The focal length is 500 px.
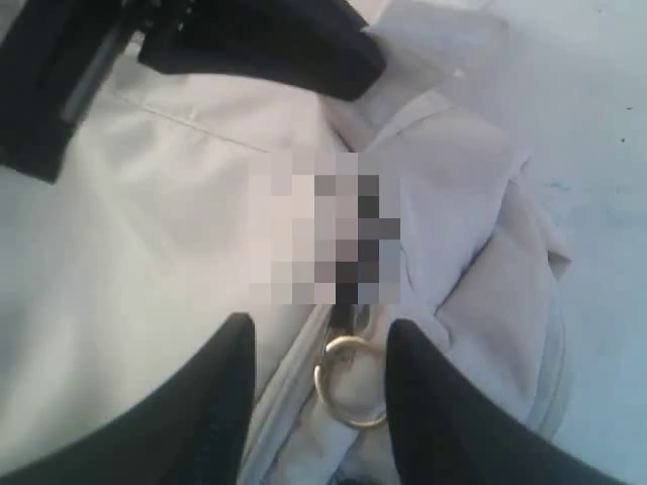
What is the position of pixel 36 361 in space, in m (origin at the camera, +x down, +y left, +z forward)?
(0.075, 0.153, 0.270)

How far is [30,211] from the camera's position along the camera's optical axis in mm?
309

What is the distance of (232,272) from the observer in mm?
218

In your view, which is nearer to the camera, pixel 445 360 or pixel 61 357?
pixel 445 360

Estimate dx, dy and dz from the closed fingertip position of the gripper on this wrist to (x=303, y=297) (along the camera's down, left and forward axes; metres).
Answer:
(-0.004, 0.006, 0.062)

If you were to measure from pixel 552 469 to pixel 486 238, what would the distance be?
167 millimetres

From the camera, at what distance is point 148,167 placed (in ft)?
0.87

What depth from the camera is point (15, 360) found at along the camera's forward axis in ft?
0.90

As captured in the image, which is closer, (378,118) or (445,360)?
(445,360)

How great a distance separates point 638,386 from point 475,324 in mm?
182

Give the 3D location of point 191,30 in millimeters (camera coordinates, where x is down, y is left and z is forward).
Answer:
(-57, 39, 151)

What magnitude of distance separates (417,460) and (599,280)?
0.28 metres

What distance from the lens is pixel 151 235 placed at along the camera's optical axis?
0.26 meters

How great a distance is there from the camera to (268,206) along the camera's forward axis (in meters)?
0.21

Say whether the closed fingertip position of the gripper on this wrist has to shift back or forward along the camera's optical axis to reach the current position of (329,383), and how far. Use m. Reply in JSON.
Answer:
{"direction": "forward", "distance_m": 0.052}

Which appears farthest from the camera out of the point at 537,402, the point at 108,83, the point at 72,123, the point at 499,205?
the point at 108,83

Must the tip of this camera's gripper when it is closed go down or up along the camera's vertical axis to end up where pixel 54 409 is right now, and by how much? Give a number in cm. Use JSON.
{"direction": "down", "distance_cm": 6.4}

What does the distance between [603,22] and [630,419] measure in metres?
0.26

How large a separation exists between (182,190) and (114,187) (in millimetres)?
51

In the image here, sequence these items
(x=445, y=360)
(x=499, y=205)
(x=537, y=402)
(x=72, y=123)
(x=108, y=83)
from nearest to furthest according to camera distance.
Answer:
(x=445, y=360) → (x=72, y=123) → (x=537, y=402) → (x=499, y=205) → (x=108, y=83)

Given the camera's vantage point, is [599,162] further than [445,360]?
Yes

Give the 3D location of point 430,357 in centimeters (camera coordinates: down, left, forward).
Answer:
(2.6, -2.1, 9.7)

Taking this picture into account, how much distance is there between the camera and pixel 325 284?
18.0 centimetres

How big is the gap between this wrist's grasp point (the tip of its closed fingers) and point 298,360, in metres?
0.06

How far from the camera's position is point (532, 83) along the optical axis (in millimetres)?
349

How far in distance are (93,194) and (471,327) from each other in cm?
22.1

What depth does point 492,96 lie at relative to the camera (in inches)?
13.96
